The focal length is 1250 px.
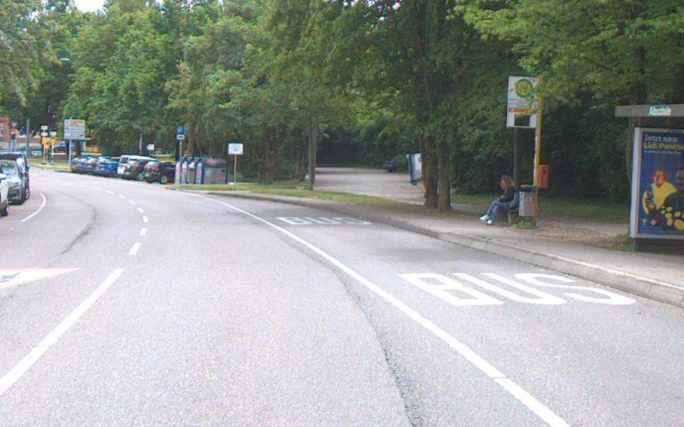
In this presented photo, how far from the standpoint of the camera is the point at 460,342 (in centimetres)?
1088

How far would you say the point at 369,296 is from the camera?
48.1ft

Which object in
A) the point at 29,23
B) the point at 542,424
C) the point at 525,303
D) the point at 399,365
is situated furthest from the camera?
the point at 29,23

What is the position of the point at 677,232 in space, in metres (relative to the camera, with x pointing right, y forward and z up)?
(5.95, 22.37, -0.32)

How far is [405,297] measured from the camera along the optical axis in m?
14.5

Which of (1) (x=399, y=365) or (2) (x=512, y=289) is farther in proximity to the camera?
(2) (x=512, y=289)

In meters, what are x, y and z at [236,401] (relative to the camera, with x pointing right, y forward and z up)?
(-0.70, 8.24, -1.18)

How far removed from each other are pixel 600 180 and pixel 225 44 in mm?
28936

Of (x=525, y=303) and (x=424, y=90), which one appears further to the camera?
(x=424, y=90)

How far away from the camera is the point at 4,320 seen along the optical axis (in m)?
12.0

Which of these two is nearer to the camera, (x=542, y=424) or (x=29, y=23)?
(x=542, y=424)

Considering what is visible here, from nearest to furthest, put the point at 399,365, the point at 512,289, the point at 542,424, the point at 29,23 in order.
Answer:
1. the point at 542,424
2. the point at 399,365
3. the point at 512,289
4. the point at 29,23

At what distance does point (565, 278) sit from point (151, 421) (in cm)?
1030

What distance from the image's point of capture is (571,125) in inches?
1955

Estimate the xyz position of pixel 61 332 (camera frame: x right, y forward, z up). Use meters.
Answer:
(-2.53, 11.20, -1.02)

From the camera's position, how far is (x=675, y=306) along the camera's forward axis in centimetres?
1384

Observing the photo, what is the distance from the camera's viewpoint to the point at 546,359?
10.1 meters

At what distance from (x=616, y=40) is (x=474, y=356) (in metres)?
14.3

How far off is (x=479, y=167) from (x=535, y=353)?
46.2 meters

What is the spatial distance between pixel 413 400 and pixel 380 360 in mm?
1616

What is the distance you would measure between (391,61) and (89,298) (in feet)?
84.6

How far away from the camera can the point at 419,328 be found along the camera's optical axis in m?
11.8

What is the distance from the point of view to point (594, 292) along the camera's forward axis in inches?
599
